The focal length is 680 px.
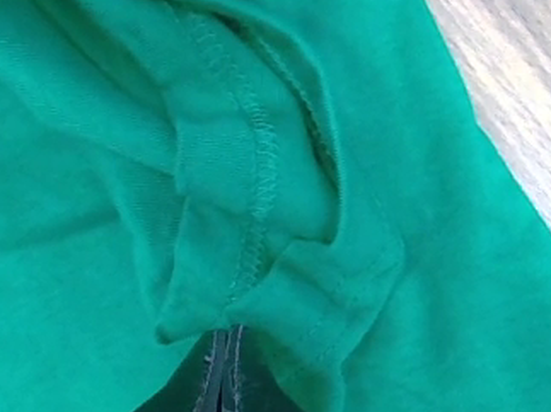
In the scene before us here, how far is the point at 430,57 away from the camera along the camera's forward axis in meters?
0.16

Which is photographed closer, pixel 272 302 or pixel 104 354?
pixel 272 302

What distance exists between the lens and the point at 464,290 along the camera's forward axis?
16.1 cm

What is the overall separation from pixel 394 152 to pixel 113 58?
0.227 ft

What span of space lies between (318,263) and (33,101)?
74 mm

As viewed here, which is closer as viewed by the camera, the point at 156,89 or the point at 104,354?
the point at 156,89

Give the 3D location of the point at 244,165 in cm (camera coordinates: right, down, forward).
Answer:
(-0.7, -0.9, 15.3)

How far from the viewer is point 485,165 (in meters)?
0.16

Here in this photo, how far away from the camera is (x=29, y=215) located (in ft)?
0.57

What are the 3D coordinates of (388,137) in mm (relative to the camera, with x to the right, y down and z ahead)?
(26, -16, 161)

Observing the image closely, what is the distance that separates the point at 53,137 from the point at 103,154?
17 millimetres

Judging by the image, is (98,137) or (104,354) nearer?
(98,137)

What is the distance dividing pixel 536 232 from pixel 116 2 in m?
0.11

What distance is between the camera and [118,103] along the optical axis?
5.98 inches

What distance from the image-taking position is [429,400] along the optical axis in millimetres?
168

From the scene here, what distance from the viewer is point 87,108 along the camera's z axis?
14.9cm

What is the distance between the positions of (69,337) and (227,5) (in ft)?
0.31

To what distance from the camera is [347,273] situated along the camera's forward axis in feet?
0.53

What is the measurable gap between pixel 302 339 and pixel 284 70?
0.06 metres

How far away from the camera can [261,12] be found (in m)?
0.15

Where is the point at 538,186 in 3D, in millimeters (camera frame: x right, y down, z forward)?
(64, -5, 166)
